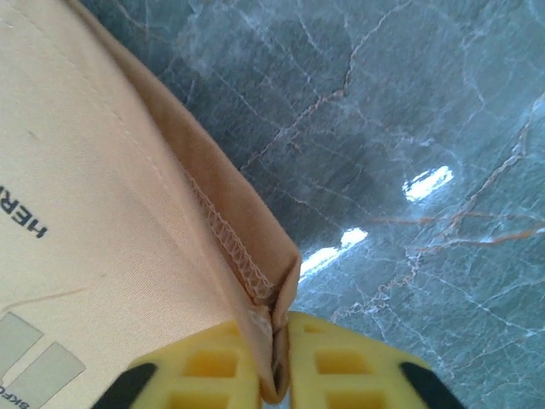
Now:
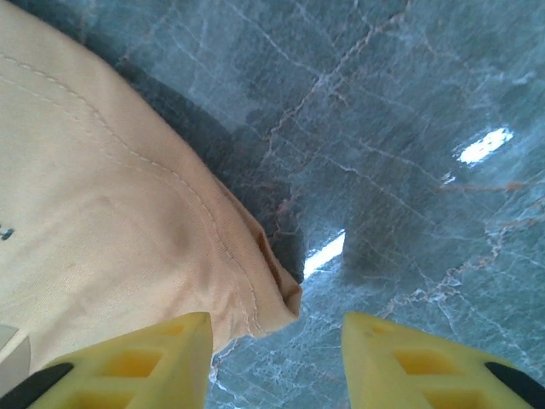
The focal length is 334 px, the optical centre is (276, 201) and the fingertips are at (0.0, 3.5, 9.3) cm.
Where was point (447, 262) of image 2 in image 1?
[378, 280]
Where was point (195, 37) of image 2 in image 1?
[184, 92]
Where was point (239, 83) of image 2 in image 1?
[217, 130]
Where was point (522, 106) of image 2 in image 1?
[426, 161]
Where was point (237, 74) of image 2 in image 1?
[215, 122]
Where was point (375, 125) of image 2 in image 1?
[322, 169]
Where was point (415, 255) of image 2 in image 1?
[353, 273]
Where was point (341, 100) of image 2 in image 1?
[296, 148]
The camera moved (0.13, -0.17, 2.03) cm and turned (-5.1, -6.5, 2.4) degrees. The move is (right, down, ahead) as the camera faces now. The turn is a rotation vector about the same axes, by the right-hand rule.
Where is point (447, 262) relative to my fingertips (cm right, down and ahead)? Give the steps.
In image 1: (378, 280)
Lens distortion: small
Without the rotation = (378, 280) rotated by (5.1, 6.5, -2.4) degrees = (422, 247)
Parallax in x = 422 - 447 = -25 px
Pixels from centre = 422 - 276 = 146 px
Depth = (focal length * move right - pixels from centre * move ahead) / parallax = (334 * 0.13 - 146 * 2.03) / (-25) = (43.42 - 296.38) / (-25) = -252.96 / (-25) = 10.1 cm
Right of the camera = (x - centre x) * depth / focal length = (447 - 276) * 10.1 / 334 = 5.2 cm
Down from the camera = (y - centre y) * depth / focal length = (262 - 201) * 10.1 / 334 = 1.8 cm
Offset = (right, down, depth) - fingertips = (5.2, 1.8, 10.1) - (0.0, 3.5, 9.3) = (5.2, -1.7, 0.8) cm
Between the fingers? no
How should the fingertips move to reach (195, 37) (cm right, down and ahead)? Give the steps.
In image 1: (184, 92)
Lens distortion: small
Without the rotation = (184, 92) rotated by (5.1, 6.5, -2.4) degrees = (216, 65)
Parallax in y = 65 - 37 = 28 px
Pixels from centre = 65 - 201 = -136 px
Depth = (focal length * move down - pixels from centre * move ahead) / parallax = (334 * (-0.17) - (-136) * 2.03) / 28 = (-56.78 - (-276.08)) / 28 = 219.3 / 28 = 7.8 cm
Right of the camera = (x - centre x) * depth / focal length = (195 - 276) * 7.8 / 334 = -1.9 cm
Down from the camera = (y - centre y) * depth / focal length = (37 - 201) * 7.8 / 334 = -3.8 cm
Offset = (right, down, depth) - fingertips = (-1.9, -3.8, 7.8) - (0.0, 3.5, 9.3) = (-1.9, -7.3, -1.5) cm
Between the fingers? no
